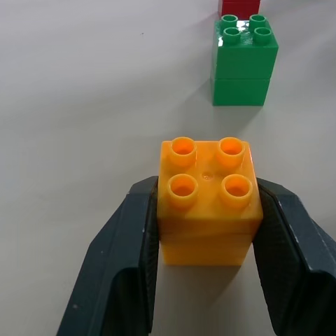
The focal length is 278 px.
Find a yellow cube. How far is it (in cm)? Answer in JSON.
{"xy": [207, 211], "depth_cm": 7.9}
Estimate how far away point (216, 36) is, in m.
0.158
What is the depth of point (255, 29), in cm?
15.1
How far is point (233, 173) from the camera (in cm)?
8.0
